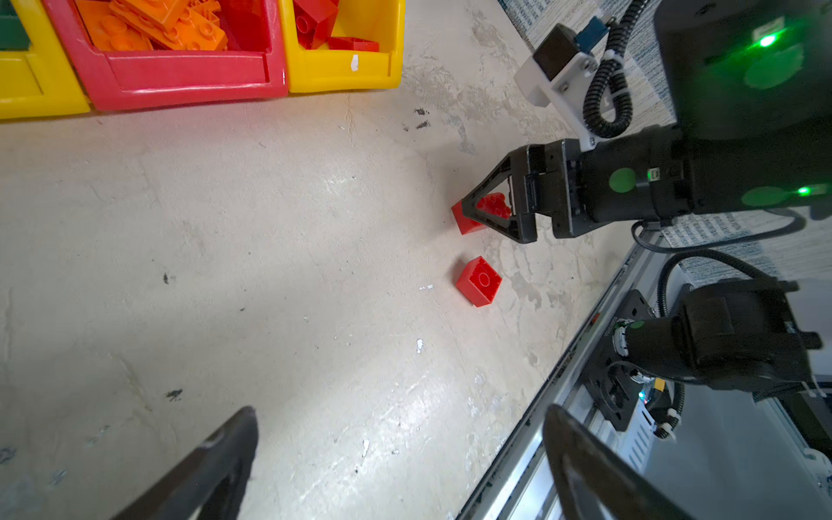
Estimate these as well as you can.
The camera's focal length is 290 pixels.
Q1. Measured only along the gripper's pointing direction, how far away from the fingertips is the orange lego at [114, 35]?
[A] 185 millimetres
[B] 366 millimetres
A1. [A]

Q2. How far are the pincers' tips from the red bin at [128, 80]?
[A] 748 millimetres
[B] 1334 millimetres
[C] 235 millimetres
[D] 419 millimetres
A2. [C]

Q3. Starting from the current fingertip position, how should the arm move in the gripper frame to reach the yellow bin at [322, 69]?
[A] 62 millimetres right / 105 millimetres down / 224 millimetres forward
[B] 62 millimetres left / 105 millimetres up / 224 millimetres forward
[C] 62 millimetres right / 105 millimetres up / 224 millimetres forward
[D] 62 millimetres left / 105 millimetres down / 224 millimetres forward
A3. [B]

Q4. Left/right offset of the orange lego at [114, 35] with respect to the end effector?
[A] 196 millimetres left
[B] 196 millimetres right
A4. [A]

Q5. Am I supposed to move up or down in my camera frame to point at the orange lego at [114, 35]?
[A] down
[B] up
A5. [B]

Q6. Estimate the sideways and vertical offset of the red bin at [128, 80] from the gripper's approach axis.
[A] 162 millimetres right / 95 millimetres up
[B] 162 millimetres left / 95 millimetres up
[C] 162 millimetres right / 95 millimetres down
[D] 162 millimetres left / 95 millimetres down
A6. [B]

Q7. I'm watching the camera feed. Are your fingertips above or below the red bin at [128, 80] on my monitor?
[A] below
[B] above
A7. [A]

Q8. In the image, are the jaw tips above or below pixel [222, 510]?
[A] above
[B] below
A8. [A]

